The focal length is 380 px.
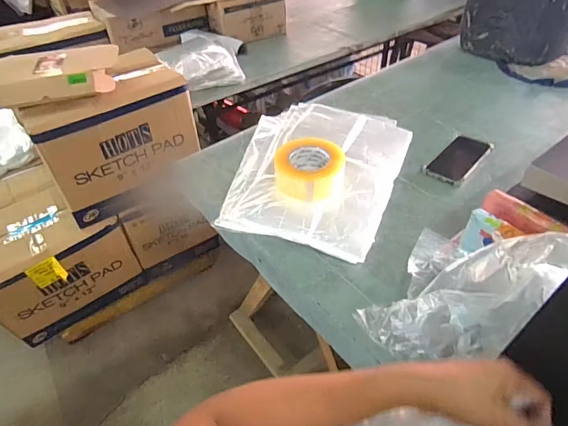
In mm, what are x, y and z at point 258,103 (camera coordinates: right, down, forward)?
(-144, -621, 2152)

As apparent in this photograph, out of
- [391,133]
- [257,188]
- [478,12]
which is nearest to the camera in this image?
[257,188]

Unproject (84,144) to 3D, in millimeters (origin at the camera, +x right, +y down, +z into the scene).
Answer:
(-592, -204, 1107)

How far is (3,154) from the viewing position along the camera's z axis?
154.0 cm

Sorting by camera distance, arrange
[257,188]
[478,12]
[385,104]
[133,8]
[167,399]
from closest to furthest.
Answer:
[257,188]
[385,104]
[478,12]
[167,399]
[133,8]

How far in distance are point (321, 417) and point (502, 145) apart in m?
0.796

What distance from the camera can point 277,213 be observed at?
0.695m

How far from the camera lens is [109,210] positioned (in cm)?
129.2

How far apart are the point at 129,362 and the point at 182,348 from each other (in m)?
0.214

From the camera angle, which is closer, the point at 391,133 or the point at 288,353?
the point at 391,133

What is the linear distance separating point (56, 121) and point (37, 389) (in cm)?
105.7

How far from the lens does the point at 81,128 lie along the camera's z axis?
1.087 m

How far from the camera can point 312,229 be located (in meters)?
0.670

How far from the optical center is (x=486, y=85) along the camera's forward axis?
107.7cm

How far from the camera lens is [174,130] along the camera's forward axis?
1258 mm

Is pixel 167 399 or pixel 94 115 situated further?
pixel 167 399

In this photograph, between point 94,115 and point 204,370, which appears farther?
point 204,370

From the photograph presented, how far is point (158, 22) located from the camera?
1668 millimetres

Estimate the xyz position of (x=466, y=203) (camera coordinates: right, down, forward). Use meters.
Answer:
(0.337, -0.017, 0.724)

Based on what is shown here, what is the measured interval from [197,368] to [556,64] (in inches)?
61.63

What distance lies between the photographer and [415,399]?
13.17 inches

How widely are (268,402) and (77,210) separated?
1112 mm

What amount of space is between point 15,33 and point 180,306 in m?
1.468
